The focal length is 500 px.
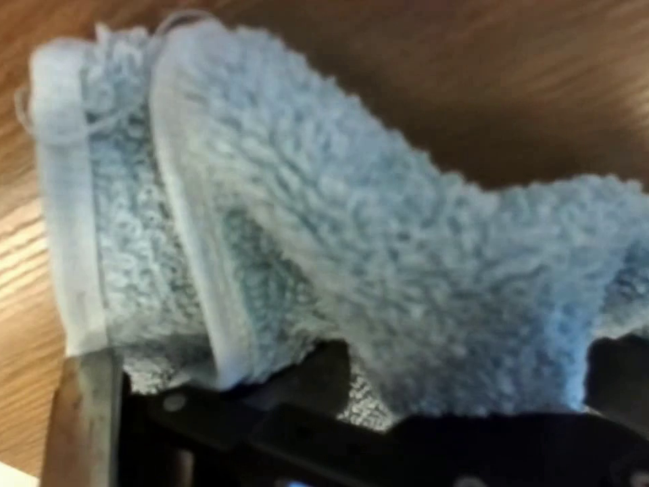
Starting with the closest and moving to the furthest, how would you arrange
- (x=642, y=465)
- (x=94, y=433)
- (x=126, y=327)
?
1. (x=642, y=465)
2. (x=94, y=433)
3. (x=126, y=327)

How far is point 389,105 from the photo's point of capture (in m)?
0.09

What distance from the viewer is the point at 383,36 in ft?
0.28

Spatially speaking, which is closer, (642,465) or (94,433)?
(642,465)

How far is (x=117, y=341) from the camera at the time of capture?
0.390 feet

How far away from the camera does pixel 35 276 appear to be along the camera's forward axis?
4.83 inches

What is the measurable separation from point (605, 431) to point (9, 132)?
0.12 meters

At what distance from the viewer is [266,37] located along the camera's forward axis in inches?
3.51

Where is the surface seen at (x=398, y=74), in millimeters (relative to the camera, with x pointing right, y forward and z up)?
(14, 91, 31)

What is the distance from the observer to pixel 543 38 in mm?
85

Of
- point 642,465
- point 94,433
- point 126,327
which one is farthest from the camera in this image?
point 126,327

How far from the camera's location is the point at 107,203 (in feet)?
0.34

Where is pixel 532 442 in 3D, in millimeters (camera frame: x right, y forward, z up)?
(35, 82, -34)

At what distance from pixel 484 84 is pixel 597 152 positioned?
0.03 meters

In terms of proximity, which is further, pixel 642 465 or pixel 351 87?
pixel 351 87

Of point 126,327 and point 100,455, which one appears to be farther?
point 126,327

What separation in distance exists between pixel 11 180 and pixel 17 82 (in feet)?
0.07

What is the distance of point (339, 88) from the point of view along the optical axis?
3.65 inches

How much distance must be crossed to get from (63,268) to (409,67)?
8.3cm

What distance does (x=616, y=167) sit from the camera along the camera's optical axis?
0.10 meters

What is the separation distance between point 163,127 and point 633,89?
0.09 meters

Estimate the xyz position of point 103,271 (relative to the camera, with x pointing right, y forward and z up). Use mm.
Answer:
(-48, 111, -6)

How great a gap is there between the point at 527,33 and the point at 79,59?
0.08 m
